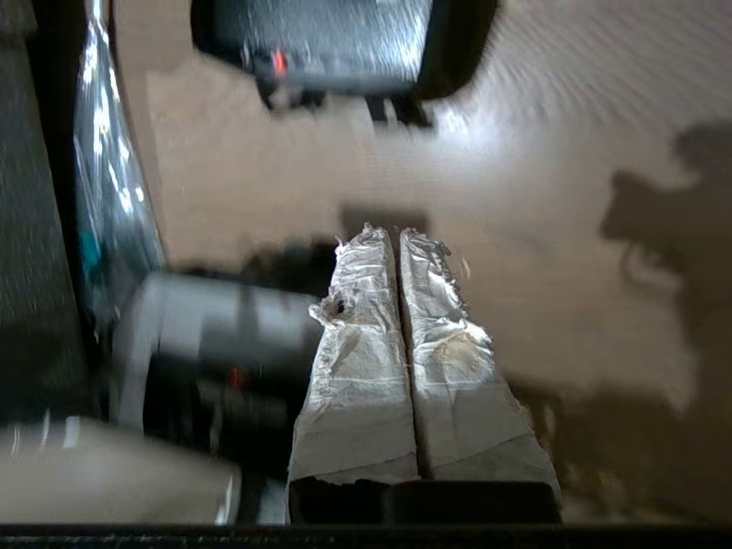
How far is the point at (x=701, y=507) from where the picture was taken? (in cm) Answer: 70 cm
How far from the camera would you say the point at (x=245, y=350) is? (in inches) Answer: 23 in
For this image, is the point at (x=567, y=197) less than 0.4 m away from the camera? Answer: no
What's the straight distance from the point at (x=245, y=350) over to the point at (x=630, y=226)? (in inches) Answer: 20 in
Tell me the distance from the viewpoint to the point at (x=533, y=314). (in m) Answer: 0.70 m
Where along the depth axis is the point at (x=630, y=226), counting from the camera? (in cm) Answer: 63 cm
